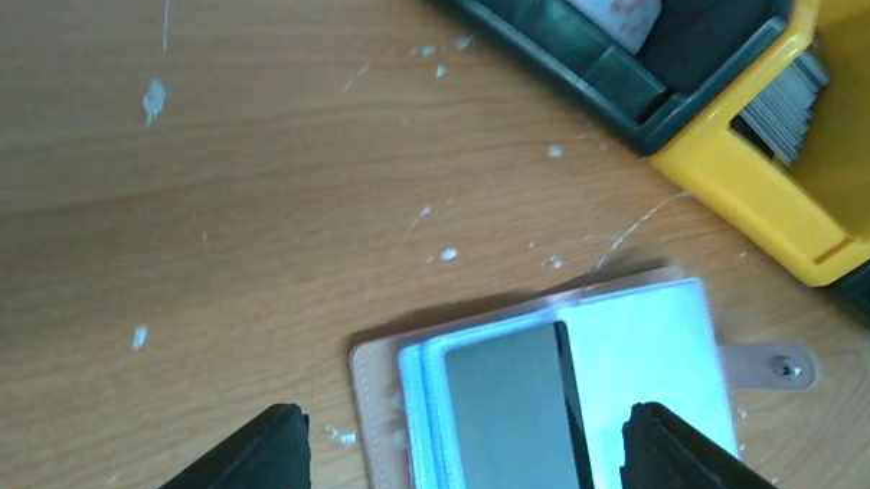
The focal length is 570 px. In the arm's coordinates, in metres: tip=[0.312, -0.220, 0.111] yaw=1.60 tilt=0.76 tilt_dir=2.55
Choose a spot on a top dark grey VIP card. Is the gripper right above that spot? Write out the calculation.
Top dark grey VIP card: pixel (520, 433)
Where the gripper would land: (313, 385)
Error right in the picture: about 0.070 m
Error up in the picture: about -0.018 m
Picture right, in the arm's axes = (cos(yaw), sin(yaw)) = (cos(1.60), sin(1.60)) = (-0.029, 1.000)
Picture up, in the arm's axes = (-sin(yaw), cos(yaw)) = (-1.000, -0.029)
Move = error right * picture right + error up * picture up = 0.070 * (-0.029, 1.000) + (-0.018) * (-1.000, -0.029) = (0.016, 0.071) m
New position = tip + move = (0.312, -0.220) + (0.016, 0.071) = (0.328, -0.149) m
Length of the move = sqrt(0.016^2 + 0.071^2) = 0.073 m
Lined up (within 0.02 m)? 0.073 >= 0.02, so no
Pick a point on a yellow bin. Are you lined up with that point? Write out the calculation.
Yellow bin: pixel (827, 212)
Where the gripper would land: (313, 385)
Error right in the picture: about 0.234 m
Error up in the picture: about 0.072 m
Picture right, in the arm's axes = (cos(yaw), sin(yaw)) = (cos(1.60), sin(1.60)) = (-0.029, 1.000)
Picture up, in the arm's axes = (-sin(yaw), cos(yaw)) = (-1.000, -0.029)
Move = error right * picture right + error up * picture up = 0.234 * (-0.029, 1.000) + 0.072 * (-1.000, -0.029) = (-0.079, 0.232) m
New position = tip + move = (0.312, -0.220) + (-0.079, 0.232) = (0.233, 0.012) m
Length of the move = sqrt((-0.079)^2 + 0.232^2) = 0.245 m
Lined up (within 0.02 m)? 0.245 >= 0.02, so no
